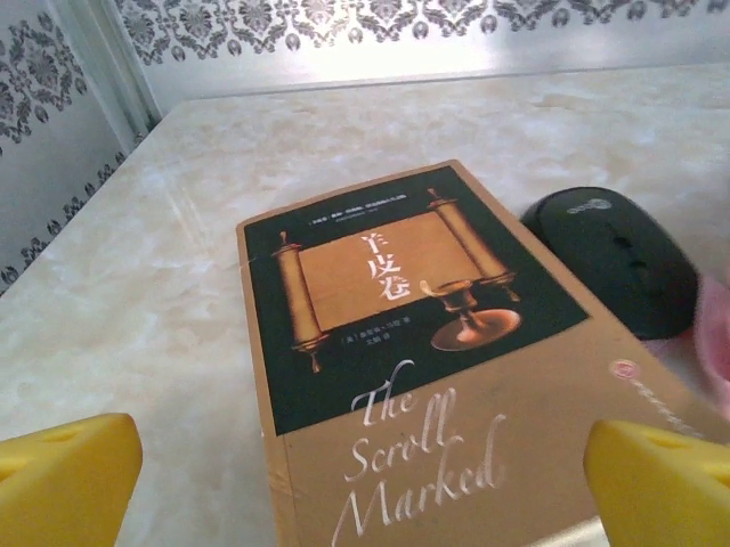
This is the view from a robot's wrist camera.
depth difference (the book @ [399, 285] farther than the spot at [562, 360]) - 4.9cm
depth difference (the spot at [98, 47] farther than the spot at [591, 422]) - 27.7cm
depth difference (the spot at [95, 100] farther than the spot at [666, 256]) - 24.3cm
depth difference (the spot at [179, 146] farther than the spot at [718, 141]) - 9.7cm
